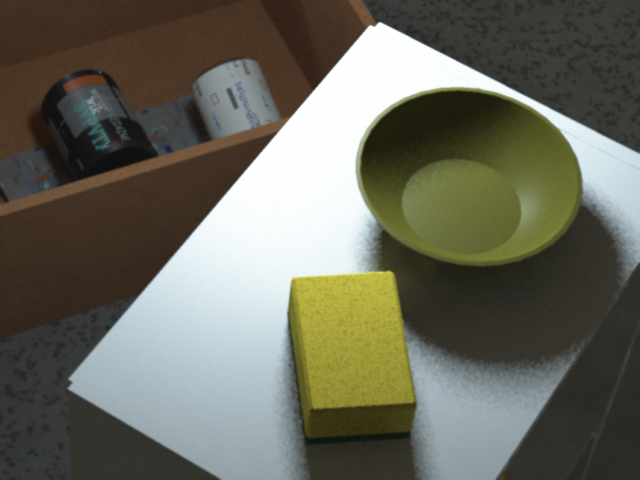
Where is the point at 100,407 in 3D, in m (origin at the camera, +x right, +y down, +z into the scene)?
(-0.118, 0.090, 1.067)

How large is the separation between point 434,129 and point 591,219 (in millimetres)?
107

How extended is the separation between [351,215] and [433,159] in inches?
2.52

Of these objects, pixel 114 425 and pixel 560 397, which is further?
pixel 560 397

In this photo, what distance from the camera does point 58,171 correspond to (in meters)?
1.805

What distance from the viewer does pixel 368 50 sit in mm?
1238

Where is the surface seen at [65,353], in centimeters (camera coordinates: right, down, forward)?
(-21.8, 9.7, 170.5)

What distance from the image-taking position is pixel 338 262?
3.734ft

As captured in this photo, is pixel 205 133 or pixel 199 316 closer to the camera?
pixel 199 316

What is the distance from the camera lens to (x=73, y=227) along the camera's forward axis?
1630mm

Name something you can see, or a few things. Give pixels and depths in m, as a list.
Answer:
- sponge [350,358]: 1.058 m

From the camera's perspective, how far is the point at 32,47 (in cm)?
188.4

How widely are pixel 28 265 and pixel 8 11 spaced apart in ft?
0.990

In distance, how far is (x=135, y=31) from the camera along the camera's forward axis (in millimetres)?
1930

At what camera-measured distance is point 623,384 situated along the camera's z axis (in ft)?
4.469

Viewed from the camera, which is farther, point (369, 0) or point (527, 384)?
point (369, 0)

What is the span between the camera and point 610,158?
1.201 metres

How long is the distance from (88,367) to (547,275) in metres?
0.268
